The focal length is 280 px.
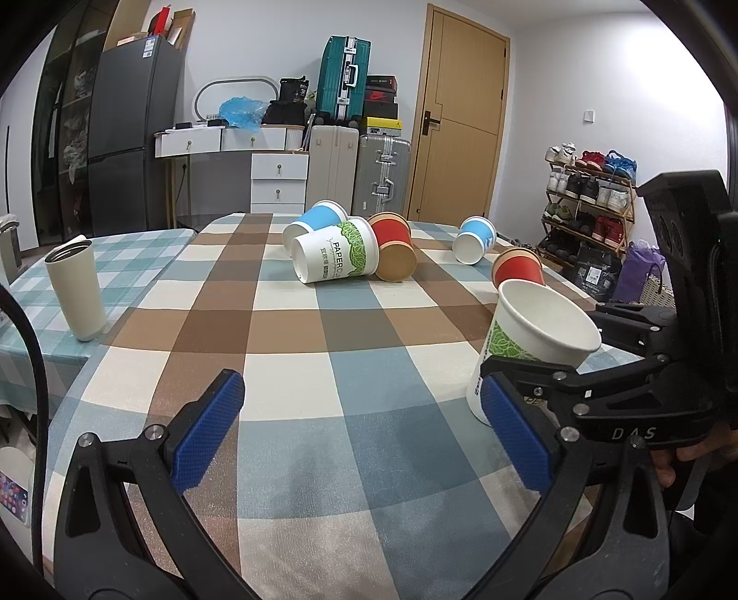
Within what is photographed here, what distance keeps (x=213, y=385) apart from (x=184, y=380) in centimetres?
10.5

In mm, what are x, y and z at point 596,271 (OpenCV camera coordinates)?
(1315, -105, 1191)

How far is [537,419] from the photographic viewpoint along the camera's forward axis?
0.241ft

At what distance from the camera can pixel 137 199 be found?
1311 millimetres

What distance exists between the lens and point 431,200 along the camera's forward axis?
2.405 metres

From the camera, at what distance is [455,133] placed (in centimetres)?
215.4

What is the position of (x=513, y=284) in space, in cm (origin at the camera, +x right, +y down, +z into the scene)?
(10.0, -0.3, 16.9)

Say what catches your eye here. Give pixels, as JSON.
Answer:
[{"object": "grey tumbler", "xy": [75, 286]}]

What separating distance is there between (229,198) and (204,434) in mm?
2167

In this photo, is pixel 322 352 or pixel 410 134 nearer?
pixel 322 352

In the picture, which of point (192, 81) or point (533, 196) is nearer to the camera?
point (192, 81)

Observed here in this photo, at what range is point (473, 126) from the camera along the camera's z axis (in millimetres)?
2148

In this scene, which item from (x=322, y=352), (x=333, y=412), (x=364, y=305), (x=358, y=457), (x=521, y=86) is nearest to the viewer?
(x=358, y=457)

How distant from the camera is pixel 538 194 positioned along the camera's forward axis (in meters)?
1.961

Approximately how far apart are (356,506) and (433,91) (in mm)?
2630

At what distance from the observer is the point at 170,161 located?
1.507 metres

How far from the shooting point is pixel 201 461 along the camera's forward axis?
2.67 inches

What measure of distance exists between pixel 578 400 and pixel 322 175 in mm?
1752
